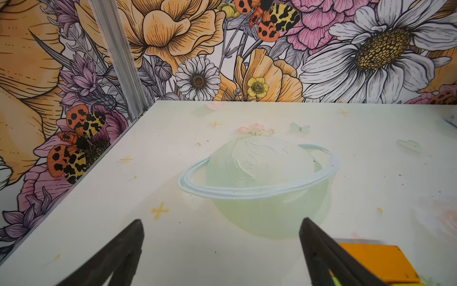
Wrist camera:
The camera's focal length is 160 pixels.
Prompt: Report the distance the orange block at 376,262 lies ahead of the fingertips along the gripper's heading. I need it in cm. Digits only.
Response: 2.6

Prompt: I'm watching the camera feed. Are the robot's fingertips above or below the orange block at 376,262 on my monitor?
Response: above

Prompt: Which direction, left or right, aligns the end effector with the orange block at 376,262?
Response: right

